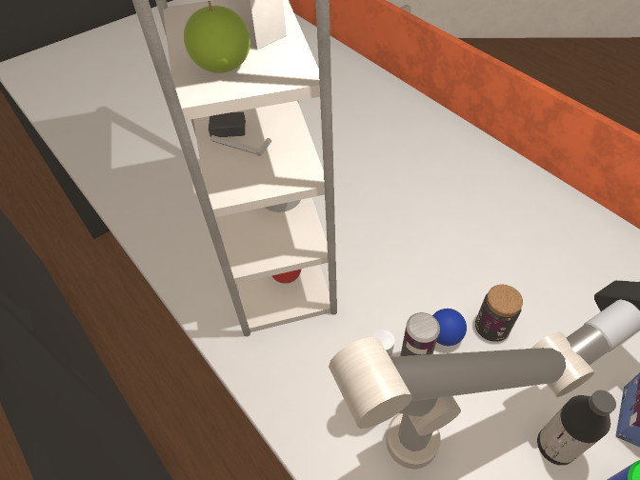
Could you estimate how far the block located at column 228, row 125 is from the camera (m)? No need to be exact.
0.76 m.
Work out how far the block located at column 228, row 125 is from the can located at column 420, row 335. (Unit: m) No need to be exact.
0.43 m.
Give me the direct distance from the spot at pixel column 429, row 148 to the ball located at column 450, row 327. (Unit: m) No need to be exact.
0.54 m.
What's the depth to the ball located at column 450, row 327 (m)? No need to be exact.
0.86 m.
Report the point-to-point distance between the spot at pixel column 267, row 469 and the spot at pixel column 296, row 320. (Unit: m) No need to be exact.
0.83 m.
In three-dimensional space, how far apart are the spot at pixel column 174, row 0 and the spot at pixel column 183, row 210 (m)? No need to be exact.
0.99 m.
